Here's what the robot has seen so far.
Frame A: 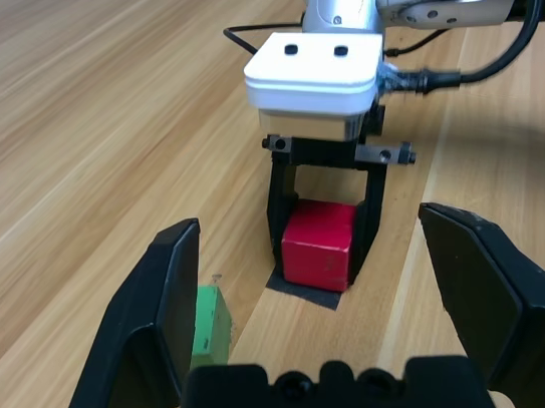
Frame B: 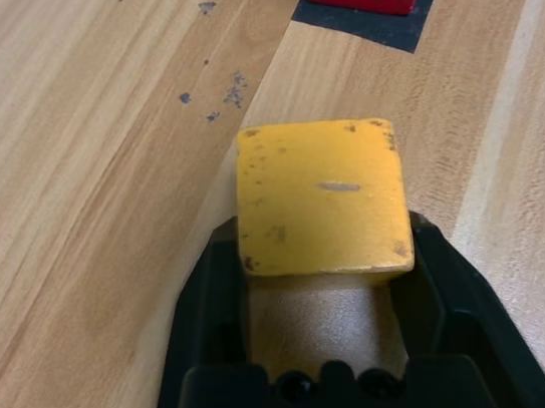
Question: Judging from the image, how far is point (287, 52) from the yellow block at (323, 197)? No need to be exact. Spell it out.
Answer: three inches

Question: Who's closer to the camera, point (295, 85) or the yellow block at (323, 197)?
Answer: the yellow block at (323, 197)

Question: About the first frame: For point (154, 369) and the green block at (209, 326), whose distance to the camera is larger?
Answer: the green block at (209, 326)

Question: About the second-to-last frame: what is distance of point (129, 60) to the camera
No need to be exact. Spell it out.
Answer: nineteen inches

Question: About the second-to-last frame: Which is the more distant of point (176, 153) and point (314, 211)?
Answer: point (176, 153)

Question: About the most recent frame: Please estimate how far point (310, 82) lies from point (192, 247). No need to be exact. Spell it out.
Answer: three inches

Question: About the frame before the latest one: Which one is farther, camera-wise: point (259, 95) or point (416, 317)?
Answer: point (416, 317)

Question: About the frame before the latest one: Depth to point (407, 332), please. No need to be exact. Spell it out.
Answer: nine inches

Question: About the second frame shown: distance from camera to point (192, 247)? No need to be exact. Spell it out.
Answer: five inches

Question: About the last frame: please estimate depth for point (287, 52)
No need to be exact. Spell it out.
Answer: six inches

